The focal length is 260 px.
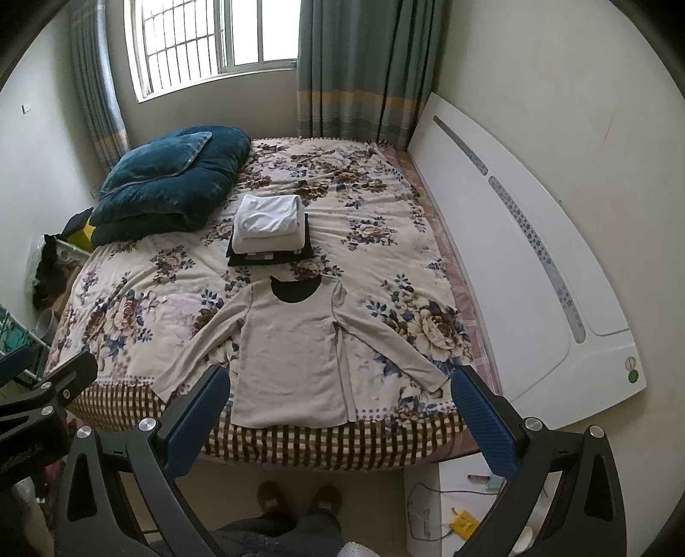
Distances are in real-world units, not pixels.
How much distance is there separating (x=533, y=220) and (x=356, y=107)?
57.06 inches

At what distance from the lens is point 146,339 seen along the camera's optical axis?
71.3cm

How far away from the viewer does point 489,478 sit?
0.532m

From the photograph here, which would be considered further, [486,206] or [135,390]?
[486,206]

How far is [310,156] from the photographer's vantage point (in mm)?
1393

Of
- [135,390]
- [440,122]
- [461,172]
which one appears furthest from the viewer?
[440,122]

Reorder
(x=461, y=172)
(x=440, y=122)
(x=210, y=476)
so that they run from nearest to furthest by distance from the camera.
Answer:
(x=210, y=476) → (x=461, y=172) → (x=440, y=122)

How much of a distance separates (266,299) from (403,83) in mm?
1634

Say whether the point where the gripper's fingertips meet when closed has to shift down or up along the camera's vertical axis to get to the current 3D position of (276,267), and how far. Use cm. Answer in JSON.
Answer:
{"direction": "up", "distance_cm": 11.3}

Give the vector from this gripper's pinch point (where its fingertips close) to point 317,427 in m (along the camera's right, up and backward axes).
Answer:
(-0.062, -0.328, -0.489)

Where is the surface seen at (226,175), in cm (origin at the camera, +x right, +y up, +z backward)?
(-55.7, 55.1, -110.6)

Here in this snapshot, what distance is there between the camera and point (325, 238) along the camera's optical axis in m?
1.035

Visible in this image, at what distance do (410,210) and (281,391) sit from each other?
37.68 inches

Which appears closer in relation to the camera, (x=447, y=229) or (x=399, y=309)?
(x=399, y=309)

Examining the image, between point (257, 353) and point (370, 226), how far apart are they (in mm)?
686

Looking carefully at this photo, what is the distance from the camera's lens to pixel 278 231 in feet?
2.820

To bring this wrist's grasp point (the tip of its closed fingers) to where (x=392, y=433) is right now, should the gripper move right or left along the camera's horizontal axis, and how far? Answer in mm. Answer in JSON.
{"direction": "right", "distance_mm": 139}

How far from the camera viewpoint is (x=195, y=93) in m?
1.338

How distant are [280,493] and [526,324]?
1.110 m

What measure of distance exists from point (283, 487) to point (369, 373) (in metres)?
0.673

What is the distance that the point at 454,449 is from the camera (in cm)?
62.0

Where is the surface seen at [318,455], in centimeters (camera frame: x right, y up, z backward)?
(-5.8, -43.6, -58.2)

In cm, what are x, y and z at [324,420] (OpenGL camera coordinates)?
(-4.3, -34.4, -62.4)

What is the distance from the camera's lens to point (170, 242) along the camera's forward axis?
3.196 ft

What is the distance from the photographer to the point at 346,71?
4.168ft

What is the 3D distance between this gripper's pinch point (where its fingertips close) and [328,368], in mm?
624
